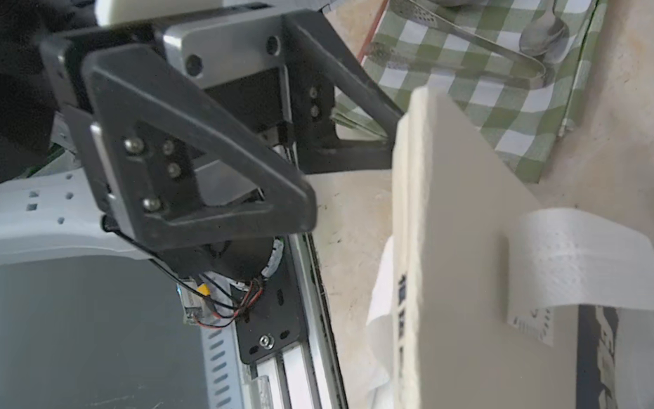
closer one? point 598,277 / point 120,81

point 598,277

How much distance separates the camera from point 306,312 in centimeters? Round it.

44 cm

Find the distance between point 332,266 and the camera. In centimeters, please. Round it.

44 cm

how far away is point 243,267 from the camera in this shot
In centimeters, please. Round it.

46 cm

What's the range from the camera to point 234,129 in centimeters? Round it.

17 cm

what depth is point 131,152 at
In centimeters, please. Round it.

18 cm

